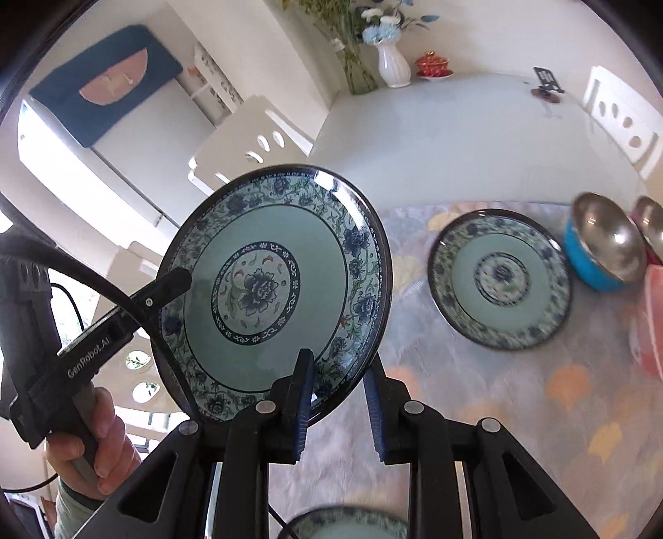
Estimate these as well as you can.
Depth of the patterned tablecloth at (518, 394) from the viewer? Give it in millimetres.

Around 184 mm.

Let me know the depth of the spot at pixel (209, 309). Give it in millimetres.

Around 158 mm.

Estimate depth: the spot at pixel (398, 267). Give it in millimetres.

Around 295 mm.

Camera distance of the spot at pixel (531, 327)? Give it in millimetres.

Around 202 mm.

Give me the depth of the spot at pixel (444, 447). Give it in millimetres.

Around 54 mm.

